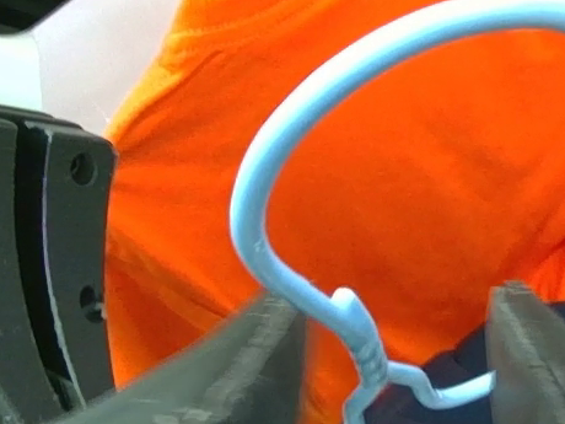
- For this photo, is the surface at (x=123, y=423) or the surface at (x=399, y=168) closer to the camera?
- the surface at (x=123, y=423)
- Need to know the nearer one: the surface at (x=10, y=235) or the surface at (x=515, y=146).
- the surface at (x=10, y=235)
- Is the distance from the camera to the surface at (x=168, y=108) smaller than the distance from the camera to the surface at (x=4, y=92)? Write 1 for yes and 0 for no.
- 0
